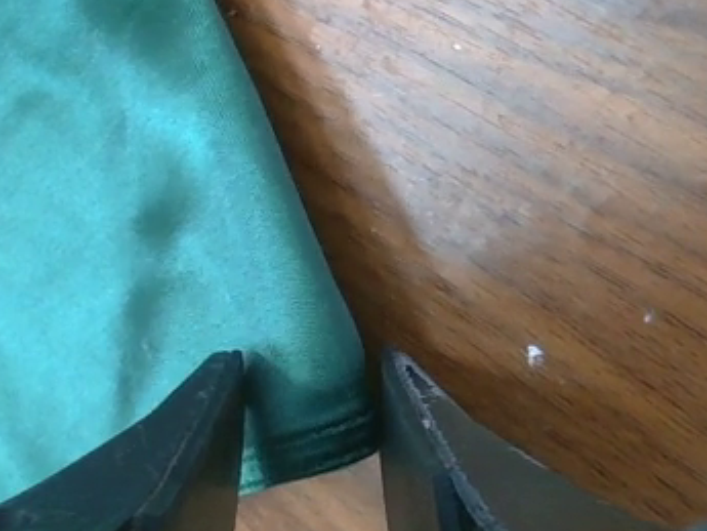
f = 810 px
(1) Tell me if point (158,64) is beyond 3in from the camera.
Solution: Yep
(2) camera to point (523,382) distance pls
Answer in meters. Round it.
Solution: 0.14m
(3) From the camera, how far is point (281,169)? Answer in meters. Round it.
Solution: 0.15m
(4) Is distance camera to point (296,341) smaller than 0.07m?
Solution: Nope
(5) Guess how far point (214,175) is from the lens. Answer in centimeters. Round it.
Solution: 16cm
